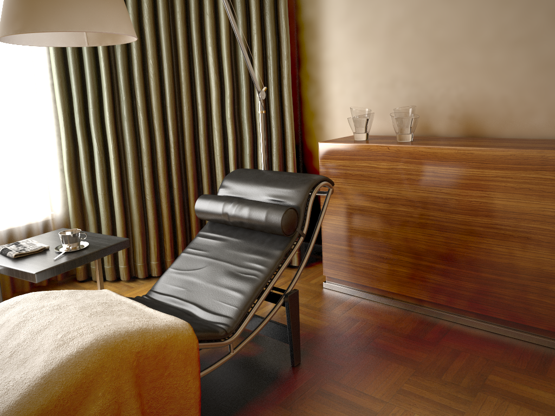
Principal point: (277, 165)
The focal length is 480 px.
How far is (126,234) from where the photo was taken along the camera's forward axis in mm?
3123

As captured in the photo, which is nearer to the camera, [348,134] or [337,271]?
[337,271]

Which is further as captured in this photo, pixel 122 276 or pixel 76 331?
pixel 122 276

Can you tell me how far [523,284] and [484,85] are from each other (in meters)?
1.05

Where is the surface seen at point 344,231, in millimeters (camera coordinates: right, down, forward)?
(388, 380, 2752)

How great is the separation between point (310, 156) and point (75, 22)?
6.93 ft

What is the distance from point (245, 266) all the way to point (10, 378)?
0.98 metres

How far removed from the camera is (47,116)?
3038 mm

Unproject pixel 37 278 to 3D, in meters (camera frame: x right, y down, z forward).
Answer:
(-0.98, 0.46, 1.95)

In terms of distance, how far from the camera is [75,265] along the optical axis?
82.6 inches

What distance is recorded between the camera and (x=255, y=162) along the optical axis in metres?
3.24

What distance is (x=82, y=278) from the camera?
10.4ft

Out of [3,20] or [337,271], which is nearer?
[3,20]

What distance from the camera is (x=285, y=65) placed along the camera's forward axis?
3105 millimetres

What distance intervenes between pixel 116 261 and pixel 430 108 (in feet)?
7.31

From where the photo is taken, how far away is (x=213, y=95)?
3.12 meters

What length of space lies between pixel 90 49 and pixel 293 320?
2.05 metres

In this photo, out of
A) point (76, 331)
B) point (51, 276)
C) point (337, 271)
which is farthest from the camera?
point (337, 271)

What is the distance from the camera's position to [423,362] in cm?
209

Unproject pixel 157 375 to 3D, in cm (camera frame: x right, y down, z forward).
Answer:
(-38, 67, 152)

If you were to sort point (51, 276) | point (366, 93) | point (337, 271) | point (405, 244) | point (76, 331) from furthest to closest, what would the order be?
point (366, 93) > point (337, 271) > point (405, 244) > point (51, 276) > point (76, 331)

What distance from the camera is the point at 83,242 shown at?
7.56ft

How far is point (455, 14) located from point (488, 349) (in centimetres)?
172
